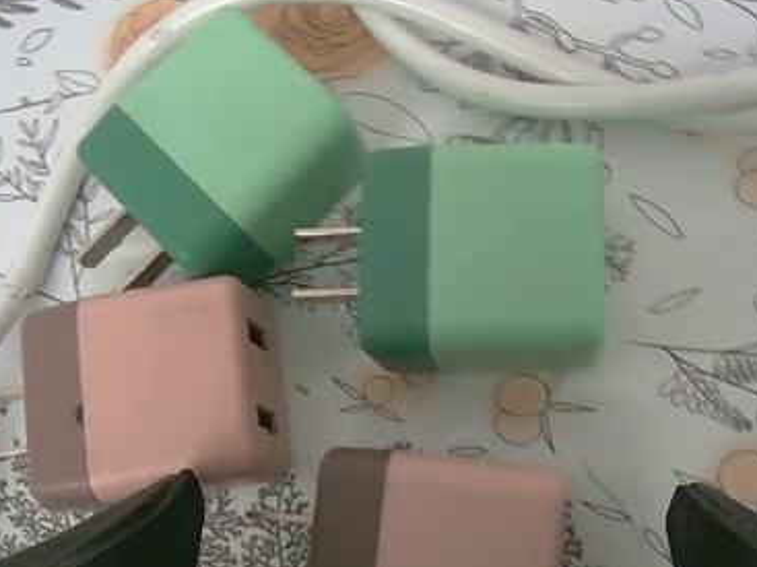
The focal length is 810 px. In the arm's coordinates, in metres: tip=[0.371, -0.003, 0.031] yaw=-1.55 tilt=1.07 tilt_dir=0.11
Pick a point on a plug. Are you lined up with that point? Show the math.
Plug: pixel (225, 151)
Spot straight below the gripper: (433, 500)
Error right in the picture ≈ -0.040 m
Error up in the picture ≈ 0.068 m
Picture right, in the arm's axes = (cos(yaw), sin(yaw)) = (cos(-1.55), sin(-1.55)) = (0.021, -1.000)
Picture up, in the arm's axes = (-sin(yaw), cos(yaw)) = (1.000, 0.021)
Move = error right * picture right + error up * picture up = -0.040 * (0.021, -1.000) + 0.068 * (1.000, 0.021) = (0.067, 0.041) m
Target = tip + move = (0.371, -0.003) + (0.067, 0.041) = (0.438, 0.038) m
Length of the move = sqrt(0.067^2 + 0.041^2) = 0.079 m
Lined up (within 0.02 m)? 0.079 >= 0.02, so no
